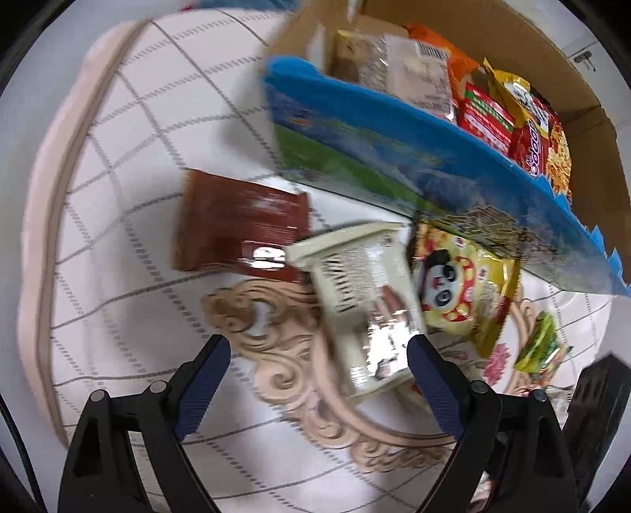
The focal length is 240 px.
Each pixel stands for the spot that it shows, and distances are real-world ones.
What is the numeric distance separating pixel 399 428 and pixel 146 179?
0.255 meters

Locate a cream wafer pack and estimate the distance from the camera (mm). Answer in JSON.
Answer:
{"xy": [363, 304], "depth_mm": 147}

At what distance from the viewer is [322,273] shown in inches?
5.73

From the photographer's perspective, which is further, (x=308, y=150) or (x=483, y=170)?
(x=308, y=150)

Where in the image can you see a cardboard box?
(584, 95)

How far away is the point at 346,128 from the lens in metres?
0.076

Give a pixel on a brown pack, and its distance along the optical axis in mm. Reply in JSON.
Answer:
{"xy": [241, 233], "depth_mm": 140}

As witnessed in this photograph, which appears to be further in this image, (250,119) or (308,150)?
(250,119)

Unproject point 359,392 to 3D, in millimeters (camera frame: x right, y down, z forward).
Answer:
(29, 85, 148)

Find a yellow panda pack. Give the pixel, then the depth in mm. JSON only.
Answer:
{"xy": [462, 288], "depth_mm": 153}

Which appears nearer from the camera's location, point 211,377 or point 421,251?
point 211,377

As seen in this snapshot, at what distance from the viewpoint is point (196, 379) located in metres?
0.073

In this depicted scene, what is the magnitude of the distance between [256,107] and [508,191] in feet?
0.523

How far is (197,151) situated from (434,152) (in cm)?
14.0

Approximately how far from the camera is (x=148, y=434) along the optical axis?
4.3 centimetres

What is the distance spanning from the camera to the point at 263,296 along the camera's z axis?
14.5 centimetres

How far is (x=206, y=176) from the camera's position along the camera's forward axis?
13.4 centimetres

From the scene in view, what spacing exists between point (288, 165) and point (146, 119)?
13.2cm

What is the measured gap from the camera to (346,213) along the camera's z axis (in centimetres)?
16.1

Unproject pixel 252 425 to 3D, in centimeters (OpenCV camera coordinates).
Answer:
(-4.0, 10.1, 12.7)

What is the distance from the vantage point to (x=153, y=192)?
0.128m
